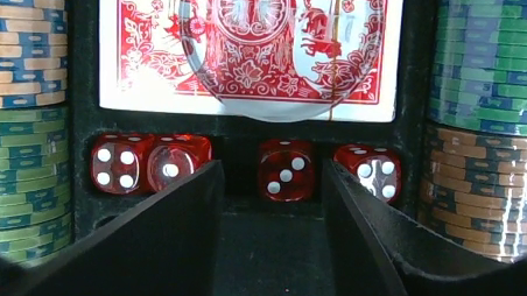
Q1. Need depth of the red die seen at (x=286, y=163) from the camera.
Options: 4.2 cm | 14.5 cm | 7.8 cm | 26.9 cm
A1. 14.5 cm

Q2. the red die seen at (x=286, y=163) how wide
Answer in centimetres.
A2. 1.8 cm.

